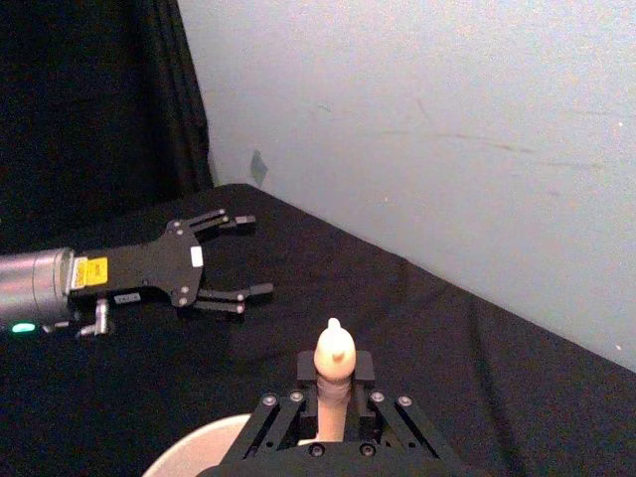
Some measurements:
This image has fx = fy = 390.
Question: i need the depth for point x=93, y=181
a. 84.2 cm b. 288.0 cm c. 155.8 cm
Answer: a

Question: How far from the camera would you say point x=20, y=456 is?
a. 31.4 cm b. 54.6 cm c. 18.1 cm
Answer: a

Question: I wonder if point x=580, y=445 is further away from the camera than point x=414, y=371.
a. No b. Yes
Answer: a

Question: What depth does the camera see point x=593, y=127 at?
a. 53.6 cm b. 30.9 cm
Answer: b

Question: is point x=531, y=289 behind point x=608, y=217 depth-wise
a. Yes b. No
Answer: a

